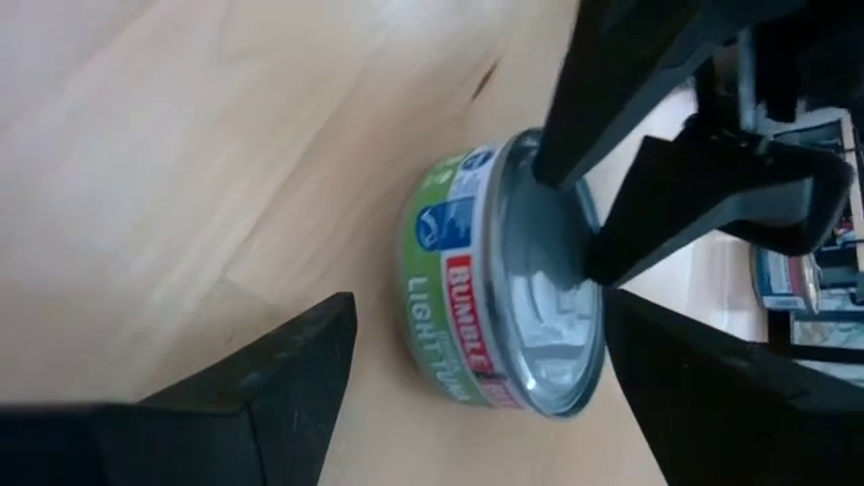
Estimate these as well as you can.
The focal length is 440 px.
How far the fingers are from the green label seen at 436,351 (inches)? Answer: About 0.7 inches.
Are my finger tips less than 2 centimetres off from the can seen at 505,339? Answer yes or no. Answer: Yes.
